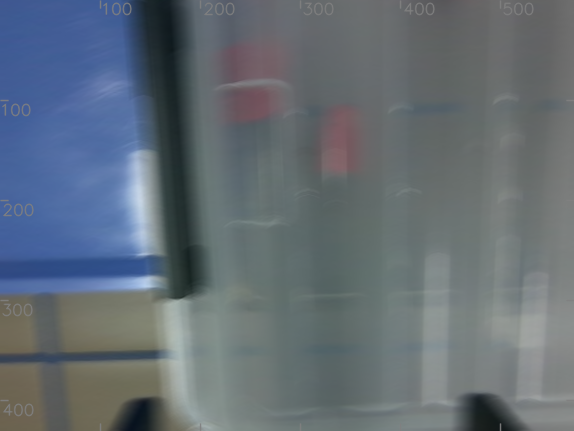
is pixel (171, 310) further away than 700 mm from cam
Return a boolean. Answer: False
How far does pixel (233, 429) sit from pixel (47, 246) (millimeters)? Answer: approx 285 mm
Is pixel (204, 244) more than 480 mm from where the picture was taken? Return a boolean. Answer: False
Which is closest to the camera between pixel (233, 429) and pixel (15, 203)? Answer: Closer: pixel (233, 429)
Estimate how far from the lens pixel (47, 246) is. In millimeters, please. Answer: 487 mm, roughly.
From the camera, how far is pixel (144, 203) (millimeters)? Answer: Somewhere near 481 mm.
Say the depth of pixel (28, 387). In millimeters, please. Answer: 521 mm or so.
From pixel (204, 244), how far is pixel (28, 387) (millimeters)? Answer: Estimated: 357 mm.
